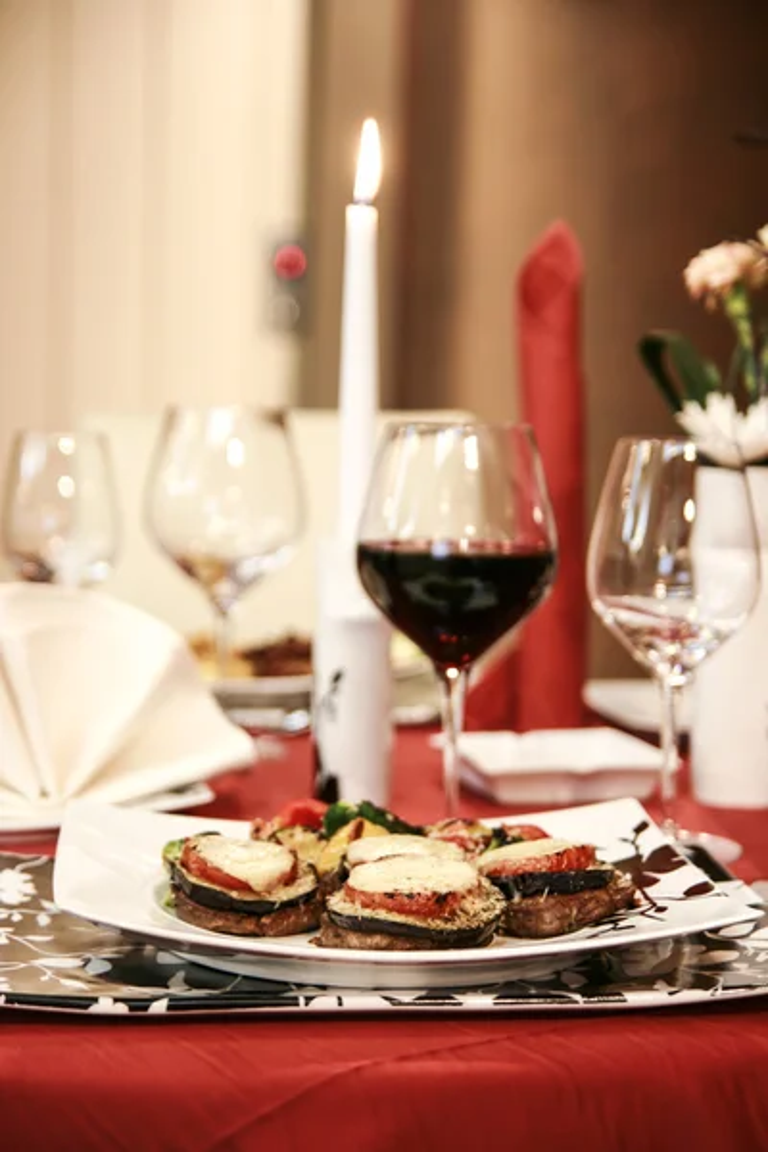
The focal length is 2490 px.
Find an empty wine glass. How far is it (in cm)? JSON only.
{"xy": [672, 576], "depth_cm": 131.6}
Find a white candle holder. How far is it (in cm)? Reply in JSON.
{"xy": [350, 686], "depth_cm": 138.8}
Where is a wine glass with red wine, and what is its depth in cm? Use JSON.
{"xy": [457, 550], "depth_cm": 130.0}
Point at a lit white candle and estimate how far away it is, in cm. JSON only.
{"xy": [358, 335], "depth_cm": 141.1}
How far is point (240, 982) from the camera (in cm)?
102.1
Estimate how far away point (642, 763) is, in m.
1.436
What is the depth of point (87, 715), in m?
1.390
